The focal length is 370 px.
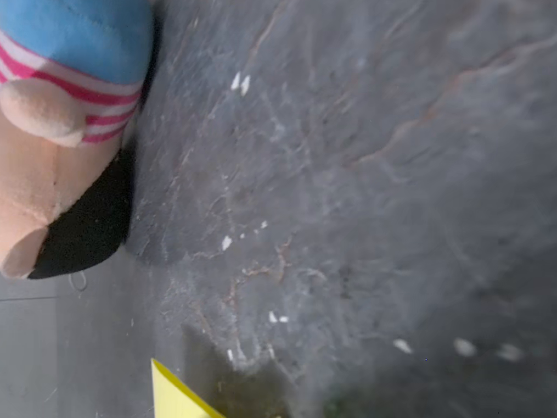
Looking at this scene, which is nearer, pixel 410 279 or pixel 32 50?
pixel 410 279

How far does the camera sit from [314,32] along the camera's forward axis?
10.4 centimetres

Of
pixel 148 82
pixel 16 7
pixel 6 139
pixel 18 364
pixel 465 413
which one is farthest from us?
pixel 18 364

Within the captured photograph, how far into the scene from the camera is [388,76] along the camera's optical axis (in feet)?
0.271

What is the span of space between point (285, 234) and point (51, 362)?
2.411 ft

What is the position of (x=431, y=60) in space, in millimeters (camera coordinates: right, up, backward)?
(30, 27, -74)

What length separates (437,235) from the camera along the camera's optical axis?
0.228 ft

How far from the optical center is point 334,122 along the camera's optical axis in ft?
0.314

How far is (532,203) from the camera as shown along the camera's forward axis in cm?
5.6

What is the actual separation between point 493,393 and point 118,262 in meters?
0.264

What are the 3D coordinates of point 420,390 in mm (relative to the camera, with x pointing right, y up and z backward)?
(28, -34, -69)

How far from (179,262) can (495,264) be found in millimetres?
144

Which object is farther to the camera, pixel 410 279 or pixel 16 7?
pixel 16 7

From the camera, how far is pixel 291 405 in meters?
0.101

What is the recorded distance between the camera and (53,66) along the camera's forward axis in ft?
0.587

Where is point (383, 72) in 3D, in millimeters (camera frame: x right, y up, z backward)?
(23, 27, -84)

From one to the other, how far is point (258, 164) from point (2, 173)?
143 millimetres

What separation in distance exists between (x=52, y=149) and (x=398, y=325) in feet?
0.637

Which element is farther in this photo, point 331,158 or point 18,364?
point 18,364

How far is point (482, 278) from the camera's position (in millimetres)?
61

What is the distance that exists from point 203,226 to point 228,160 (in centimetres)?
3.1

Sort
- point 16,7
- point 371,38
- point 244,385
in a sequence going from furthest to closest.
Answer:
point 16,7
point 244,385
point 371,38

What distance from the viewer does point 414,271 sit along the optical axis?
0.073m
